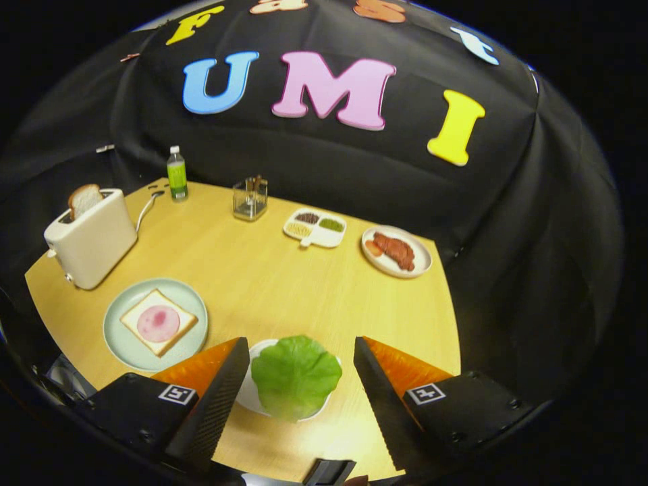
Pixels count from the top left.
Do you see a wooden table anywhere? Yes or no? yes
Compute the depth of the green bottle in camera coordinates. Approximately 57.2 cm.
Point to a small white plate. (x=247, y=395)
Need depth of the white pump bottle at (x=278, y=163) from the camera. I'd need a view that shows the white pump bottle, and this one doesn't.
